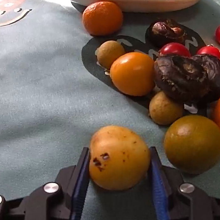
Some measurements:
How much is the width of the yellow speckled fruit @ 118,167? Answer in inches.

about 1.3 inches

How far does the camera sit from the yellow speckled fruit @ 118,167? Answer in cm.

about 9.3 centimetres

